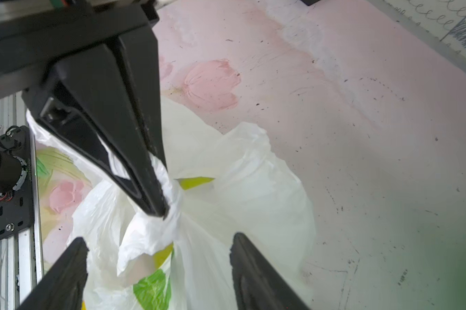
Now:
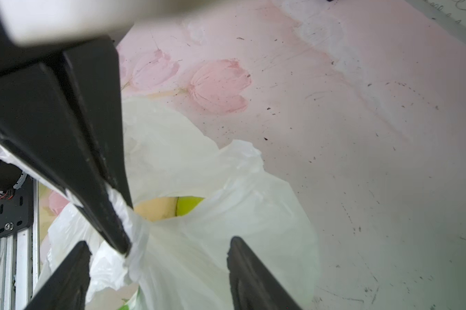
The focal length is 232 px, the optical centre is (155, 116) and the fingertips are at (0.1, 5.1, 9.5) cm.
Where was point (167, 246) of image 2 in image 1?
[190, 214]
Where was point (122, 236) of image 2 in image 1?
[161, 199]
